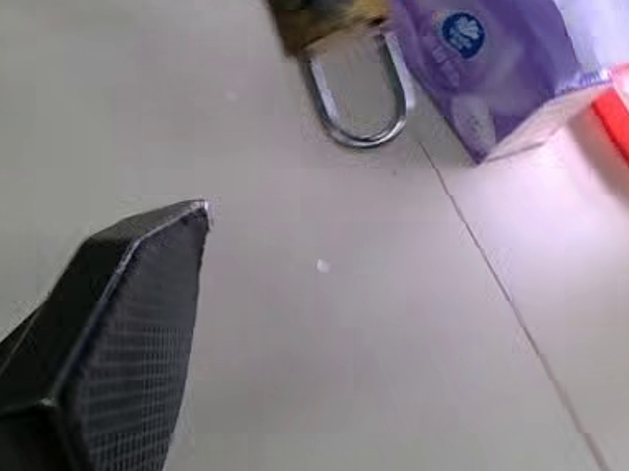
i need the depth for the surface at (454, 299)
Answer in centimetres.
It's about 29.6 centimetres away.
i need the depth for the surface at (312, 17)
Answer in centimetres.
It's about 16.1 centimetres away.
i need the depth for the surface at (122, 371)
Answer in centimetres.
It's about 7.1 centimetres away.
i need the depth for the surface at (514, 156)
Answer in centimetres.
It's about 40.1 centimetres away.
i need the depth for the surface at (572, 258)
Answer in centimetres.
It's about 36.8 centimetres away.
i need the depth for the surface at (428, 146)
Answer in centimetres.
It's about 35.4 centimetres away.
